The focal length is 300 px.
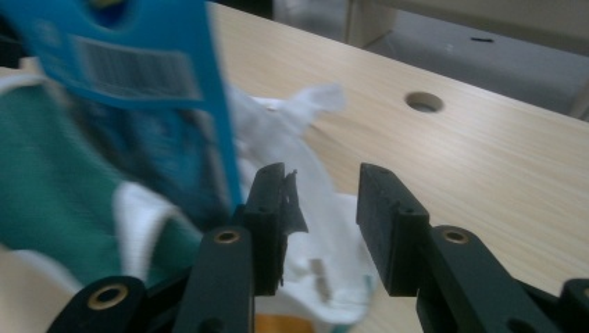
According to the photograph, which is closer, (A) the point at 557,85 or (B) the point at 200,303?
(B) the point at 200,303

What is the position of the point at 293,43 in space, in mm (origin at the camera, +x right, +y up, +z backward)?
(0, 212, -520)

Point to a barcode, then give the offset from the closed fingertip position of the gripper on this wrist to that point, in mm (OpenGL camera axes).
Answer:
(132,70), offset (-82, 50, -23)

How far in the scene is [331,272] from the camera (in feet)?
0.74

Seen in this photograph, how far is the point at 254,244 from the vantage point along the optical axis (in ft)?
0.24

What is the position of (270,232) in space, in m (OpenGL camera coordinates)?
(-0.006, -0.016, -0.071)

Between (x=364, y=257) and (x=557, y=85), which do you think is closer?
(x=364, y=257)

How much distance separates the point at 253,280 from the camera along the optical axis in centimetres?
6.2

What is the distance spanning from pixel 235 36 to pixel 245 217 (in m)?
0.53

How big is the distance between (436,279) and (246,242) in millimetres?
41

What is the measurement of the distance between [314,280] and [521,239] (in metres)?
0.18

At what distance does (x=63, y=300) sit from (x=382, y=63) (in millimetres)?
477

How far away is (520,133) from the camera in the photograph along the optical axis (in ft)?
1.16

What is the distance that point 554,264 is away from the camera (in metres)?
0.24

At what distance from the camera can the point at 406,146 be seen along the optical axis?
1.110 feet

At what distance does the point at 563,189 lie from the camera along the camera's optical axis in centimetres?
29.5

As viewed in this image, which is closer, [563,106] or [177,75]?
[177,75]

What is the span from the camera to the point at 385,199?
0.08m
